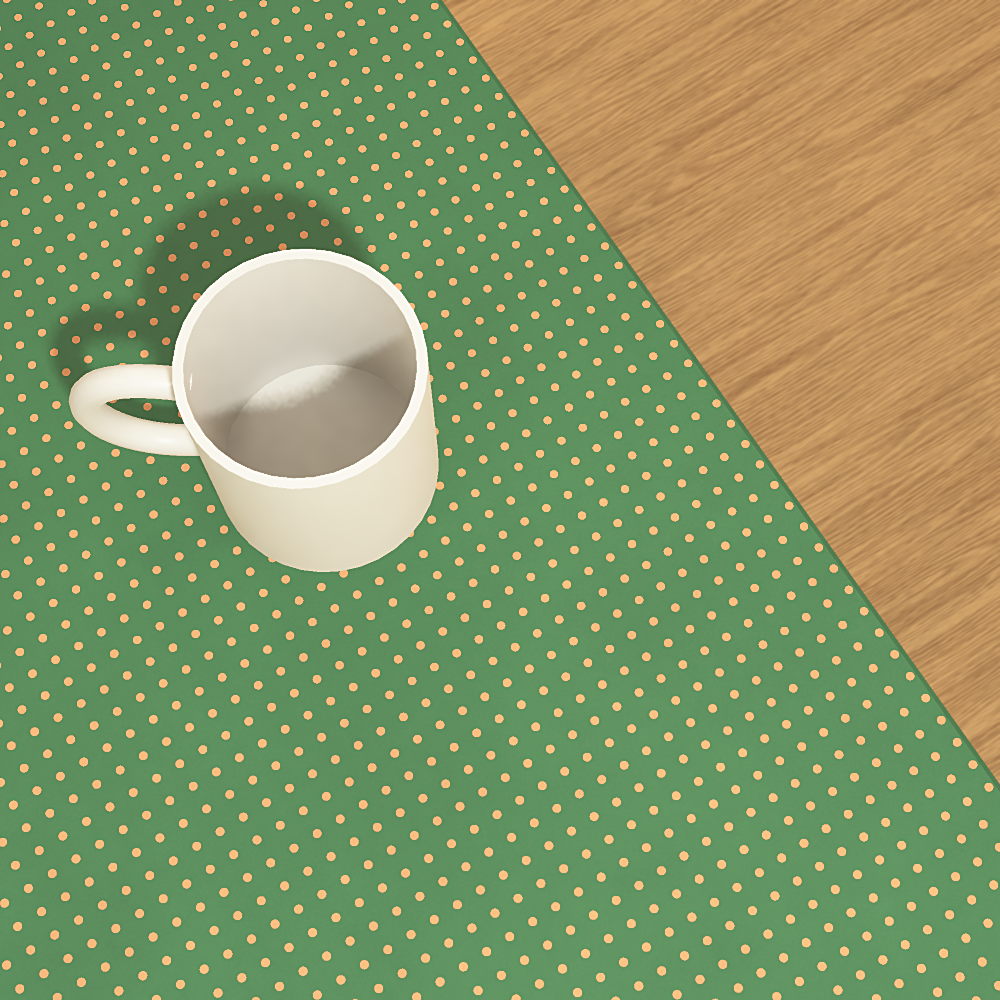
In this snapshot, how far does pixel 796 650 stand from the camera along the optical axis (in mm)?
637

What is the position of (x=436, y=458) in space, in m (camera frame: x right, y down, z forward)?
(-0.020, -0.013, 0.641)

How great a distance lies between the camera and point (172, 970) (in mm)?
610

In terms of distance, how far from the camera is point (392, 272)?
0.675 metres

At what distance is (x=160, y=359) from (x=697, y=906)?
0.246 m

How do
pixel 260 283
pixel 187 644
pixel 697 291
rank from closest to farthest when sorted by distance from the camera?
pixel 260 283 < pixel 187 644 < pixel 697 291

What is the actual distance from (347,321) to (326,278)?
0.031 metres

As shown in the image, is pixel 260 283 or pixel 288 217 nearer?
pixel 260 283

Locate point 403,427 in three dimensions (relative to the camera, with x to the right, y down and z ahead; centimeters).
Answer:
(-2.7, -2.0, 56.5)

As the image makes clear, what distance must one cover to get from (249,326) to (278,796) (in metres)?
0.144

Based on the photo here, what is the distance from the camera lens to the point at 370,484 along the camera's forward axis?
575 mm

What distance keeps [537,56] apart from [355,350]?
3.219ft

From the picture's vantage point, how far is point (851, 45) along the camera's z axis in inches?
62.14

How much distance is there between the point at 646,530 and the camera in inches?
25.55

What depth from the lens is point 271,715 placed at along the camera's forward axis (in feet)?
2.074

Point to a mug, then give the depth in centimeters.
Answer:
(293, 407), 65.7 centimeters

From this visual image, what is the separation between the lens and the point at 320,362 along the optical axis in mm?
659

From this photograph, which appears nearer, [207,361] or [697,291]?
[207,361]
